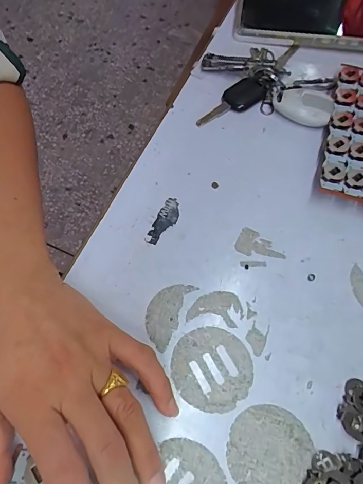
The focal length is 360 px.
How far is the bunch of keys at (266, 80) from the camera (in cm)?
34.7
